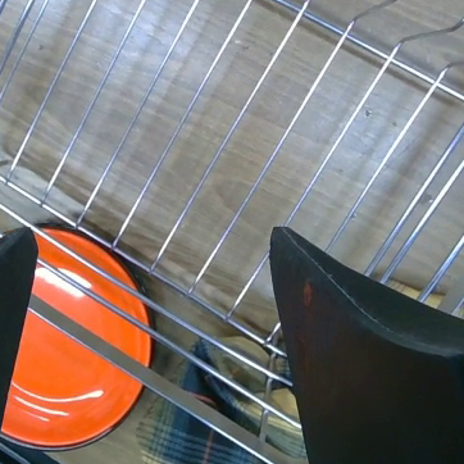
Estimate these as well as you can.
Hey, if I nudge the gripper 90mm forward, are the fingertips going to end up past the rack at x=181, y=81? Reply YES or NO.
NO
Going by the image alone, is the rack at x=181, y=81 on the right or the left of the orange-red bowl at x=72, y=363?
right
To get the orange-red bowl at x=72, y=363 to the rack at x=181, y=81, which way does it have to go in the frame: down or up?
up
